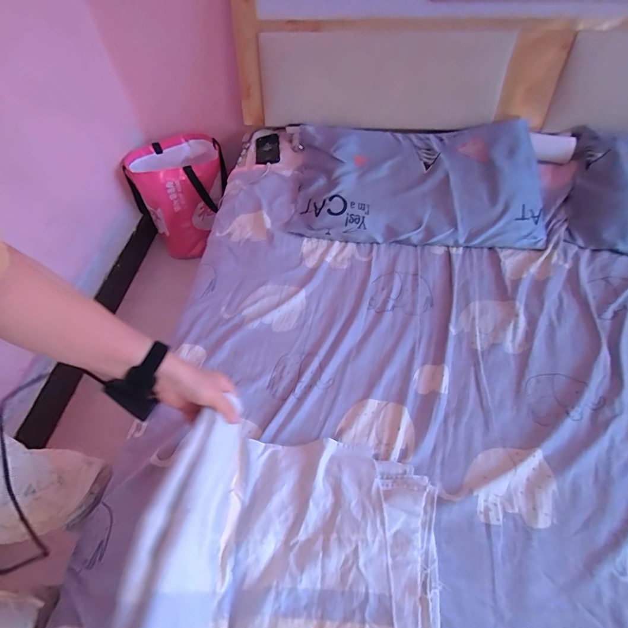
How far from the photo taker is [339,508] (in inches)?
22.90

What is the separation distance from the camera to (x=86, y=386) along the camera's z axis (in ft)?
3.825

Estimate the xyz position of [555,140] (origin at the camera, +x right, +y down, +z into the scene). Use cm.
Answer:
(76.9, -55.0, 112.7)

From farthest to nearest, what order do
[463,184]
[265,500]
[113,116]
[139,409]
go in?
[113,116]
[463,184]
[265,500]
[139,409]

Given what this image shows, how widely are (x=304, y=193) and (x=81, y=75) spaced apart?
3.103 feet

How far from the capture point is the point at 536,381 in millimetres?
750

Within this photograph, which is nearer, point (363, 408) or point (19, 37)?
point (363, 408)

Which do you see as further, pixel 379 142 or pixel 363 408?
pixel 379 142

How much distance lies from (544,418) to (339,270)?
553 millimetres

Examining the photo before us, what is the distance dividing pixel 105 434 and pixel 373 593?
992 mm

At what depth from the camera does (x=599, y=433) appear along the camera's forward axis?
675mm

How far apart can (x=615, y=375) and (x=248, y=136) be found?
1291mm

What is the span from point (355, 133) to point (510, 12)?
54.4 cm

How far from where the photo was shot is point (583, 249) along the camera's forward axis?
3.118 feet

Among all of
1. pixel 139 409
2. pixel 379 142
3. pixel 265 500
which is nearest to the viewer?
pixel 139 409

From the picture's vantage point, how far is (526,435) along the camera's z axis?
0.684 metres

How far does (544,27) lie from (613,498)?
1297 millimetres

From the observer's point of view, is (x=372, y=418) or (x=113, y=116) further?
(x=113, y=116)

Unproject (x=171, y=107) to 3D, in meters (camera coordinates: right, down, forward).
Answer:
(-0.545, -0.788, 1.355)

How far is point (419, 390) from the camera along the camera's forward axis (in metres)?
0.752

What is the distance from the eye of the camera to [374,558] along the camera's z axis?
547 mm

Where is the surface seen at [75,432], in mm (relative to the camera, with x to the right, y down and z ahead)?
(-755, 374, 1121)

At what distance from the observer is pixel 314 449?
0.658 meters
